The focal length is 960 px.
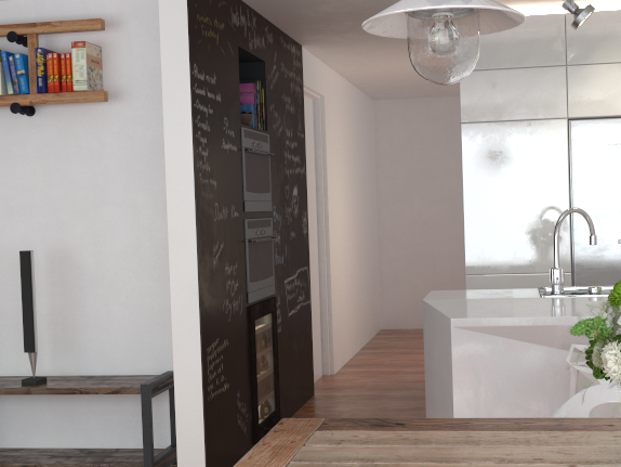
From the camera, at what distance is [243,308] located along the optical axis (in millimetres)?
5226

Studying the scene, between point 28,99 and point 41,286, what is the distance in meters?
1.00

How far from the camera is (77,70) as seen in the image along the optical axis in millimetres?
4975

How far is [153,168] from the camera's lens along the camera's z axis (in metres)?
5.12

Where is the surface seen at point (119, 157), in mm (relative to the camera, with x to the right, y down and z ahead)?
(-1007, -401, 5157)

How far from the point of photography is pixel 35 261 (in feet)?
17.3

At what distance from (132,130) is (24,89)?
23.0 inches

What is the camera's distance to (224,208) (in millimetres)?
4936

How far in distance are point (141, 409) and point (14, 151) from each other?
5.06 feet

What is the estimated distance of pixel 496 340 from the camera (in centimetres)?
387

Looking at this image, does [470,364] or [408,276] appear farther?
[408,276]

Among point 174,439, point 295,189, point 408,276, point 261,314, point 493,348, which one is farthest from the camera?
point 408,276

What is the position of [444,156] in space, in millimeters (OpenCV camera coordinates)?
(1447, -831, 10319)

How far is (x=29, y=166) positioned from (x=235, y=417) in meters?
1.74

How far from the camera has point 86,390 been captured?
4863 mm

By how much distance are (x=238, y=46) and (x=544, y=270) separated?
221cm

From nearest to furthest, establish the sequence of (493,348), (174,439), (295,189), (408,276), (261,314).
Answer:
(493,348) → (174,439) → (261,314) → (295,189) → (408,276)

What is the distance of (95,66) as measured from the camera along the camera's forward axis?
508 cm

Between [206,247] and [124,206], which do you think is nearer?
[206,247]

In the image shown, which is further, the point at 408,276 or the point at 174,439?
the point at 408,276

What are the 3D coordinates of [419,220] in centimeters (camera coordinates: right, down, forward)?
(119, -14, 1040)

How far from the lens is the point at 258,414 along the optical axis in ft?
17.6

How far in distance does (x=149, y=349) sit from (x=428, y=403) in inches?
63.8
